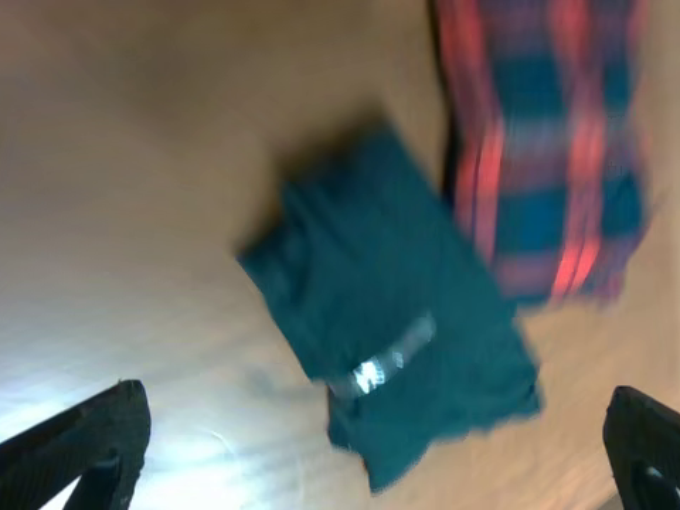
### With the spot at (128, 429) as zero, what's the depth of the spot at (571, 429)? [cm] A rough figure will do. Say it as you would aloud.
thirty centimetres

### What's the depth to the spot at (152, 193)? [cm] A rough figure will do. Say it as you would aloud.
twenty-five centimetres

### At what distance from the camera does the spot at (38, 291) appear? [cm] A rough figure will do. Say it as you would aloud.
twenty-three centimetres

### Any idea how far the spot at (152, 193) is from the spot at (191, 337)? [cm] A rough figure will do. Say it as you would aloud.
eight centimetres

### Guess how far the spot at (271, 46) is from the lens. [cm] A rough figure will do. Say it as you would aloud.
twenty-six centimetres

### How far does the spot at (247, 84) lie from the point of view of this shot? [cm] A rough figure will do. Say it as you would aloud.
twenty-six centimetres

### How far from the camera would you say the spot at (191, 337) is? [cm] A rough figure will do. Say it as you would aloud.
twenty-six centimetres

